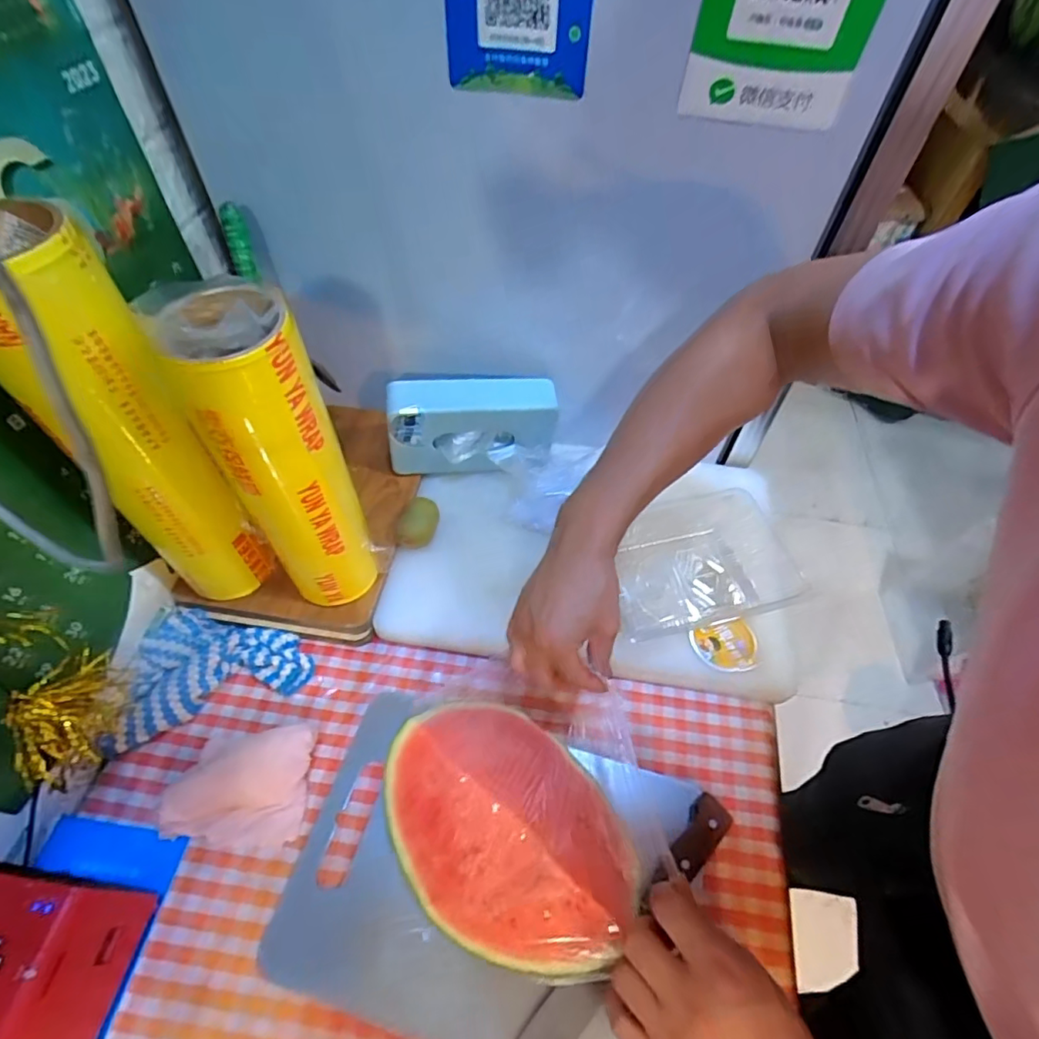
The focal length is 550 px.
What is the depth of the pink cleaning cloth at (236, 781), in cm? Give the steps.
Endpoints: (161, 798), (307, 798)
Real size ≈ 13.3 cm
Apparent size = 307 − 161 = 146 px
Depth = focal length × real size ÷ apparent size = 550 × 13.3 ÷ 146 = 50.1 cm
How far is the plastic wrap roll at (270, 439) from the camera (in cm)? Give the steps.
Endpoints: (197, 282), (357, 601)
Real size ≈ 30.5 cm
Apparent size = √((357 − 197)² + (601 − 282)²) = 357 px
Depth = focal length × real size ÷ apparent size = 550 × 30.5 ÷ 357 = 47.0 cm
